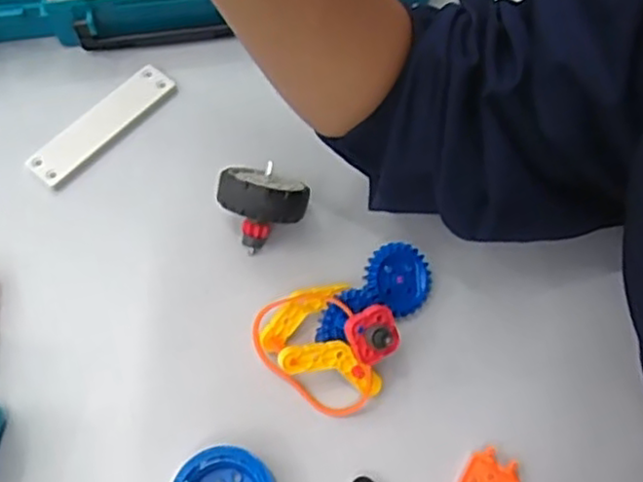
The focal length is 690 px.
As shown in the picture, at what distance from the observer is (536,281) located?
39.5 cm

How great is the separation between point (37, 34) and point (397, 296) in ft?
0.948

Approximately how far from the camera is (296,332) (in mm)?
370

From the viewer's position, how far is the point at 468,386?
36.9 cm

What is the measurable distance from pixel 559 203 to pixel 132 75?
0.275 metres

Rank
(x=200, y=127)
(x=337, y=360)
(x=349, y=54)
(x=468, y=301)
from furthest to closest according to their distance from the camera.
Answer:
1. (x=200, y=127)
2. (x=468, y=301)
3. (x=337, y=360)
4. (x=349, y=54)

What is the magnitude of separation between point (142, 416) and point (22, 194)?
0.150 m

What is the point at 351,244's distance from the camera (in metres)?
0.399

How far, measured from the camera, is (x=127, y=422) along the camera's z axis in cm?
35.9

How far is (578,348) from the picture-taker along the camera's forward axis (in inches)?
14.96

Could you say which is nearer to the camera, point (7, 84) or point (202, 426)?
point (202, 426)

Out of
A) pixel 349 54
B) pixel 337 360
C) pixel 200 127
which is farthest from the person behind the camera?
pixel 200 127

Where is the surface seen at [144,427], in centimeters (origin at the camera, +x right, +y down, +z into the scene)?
(-9.0, 9.5, 35.7)

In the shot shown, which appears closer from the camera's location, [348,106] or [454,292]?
[348,106]

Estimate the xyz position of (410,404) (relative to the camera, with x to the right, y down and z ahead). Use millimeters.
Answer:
(46, 85, 362)

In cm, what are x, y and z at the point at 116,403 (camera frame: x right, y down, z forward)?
(-10.6, 8.4, 36.2)

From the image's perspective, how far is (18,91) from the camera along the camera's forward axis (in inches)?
17.31

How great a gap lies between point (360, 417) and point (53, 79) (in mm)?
287

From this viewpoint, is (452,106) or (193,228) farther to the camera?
(193,228)

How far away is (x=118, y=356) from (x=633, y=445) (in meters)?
0.272

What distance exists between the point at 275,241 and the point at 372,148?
9.7 centimetres

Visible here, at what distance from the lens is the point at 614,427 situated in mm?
361

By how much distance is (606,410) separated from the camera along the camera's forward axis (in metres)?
0.365
